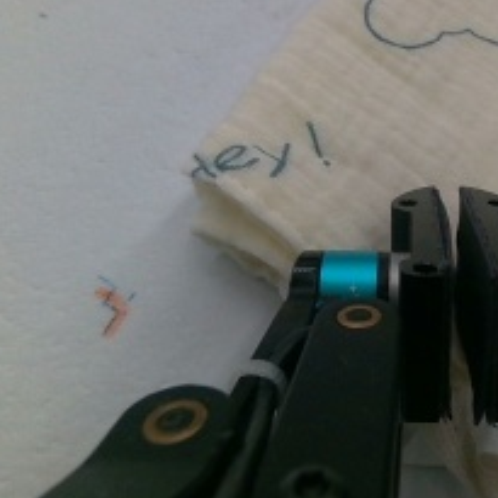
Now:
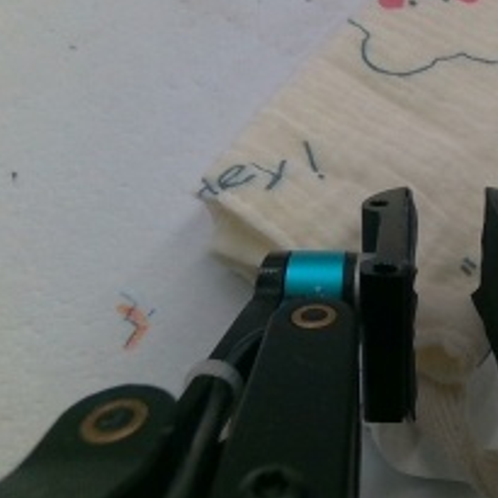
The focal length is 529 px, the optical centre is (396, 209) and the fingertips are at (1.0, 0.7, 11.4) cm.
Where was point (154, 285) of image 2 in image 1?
[134, 267]
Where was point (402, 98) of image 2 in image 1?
[407, 75]
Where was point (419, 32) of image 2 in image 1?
out of view
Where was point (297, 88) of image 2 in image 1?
[297, 56]
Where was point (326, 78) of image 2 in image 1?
[328, 46]
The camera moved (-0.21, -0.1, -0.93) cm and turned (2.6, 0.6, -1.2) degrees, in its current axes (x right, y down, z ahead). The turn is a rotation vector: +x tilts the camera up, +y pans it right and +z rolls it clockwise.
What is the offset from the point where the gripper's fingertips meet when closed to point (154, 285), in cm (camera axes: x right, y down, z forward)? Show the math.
Match in image 1: (134, 267)
Lens distortion: small
With the camera's turn undone = (134, 267) rotated by (-2.6, -0.6, 1.2) degrees = (124, 286)
Disparity in x = 124 − 154 = -30 px
Pixels from centre = 124 − 396 = -272 px
Depth = (focal length × move right − pixels from centre × move ahead) / disparity = (529 × (-0.21) − (-272) × (-0.93)) / (-30) = (-111.09 − 252.96) / (-30) = -364.05 / (-30) = 12.1 cm
Right of the camera = (x − centre x) × depth / focal length = (154 − 396) × 12.1 / 529 = -5.5 cm
Down from the camera = (y − centre y) × depth / focal length = (285 − 209) × 12.1 / 529 = 1.7 cm
From the fingertips = (right, down, depth) − fingertips = (-5.5, 1.7, 12.1) − (1.0, 0.7, 11.4) = (-6.5, 1.0, 0.7) cm
Between the fingers? no
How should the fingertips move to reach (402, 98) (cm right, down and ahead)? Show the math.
Match in image 1: (407, 75)
Lens distortion: small
With the camera's turn undone = (407, 75) rotated by (-2.6, -0.6, 1.2) degrees = (404, 100)
Disparity in x = 404 − 402 = 2 px, too small to triangulate
Depth ≈ 13.5 cm
Right of the camera = (x − centre x) × depth / focal length = (402 − 396) × 13.5 / 529 = 0.2 cm
Down from the camera = (y − centre y) × depth / focal length = (98 − 209) × 13.5 / 529 = -2.8 cm
From the fingertips = (right, down, depth) − fingertips = (0.2, -2.8, 13.5) − (1.0, 0.7, 11.4) = (-0.8, -3.5, 2.1) cm
Between the fingers? no
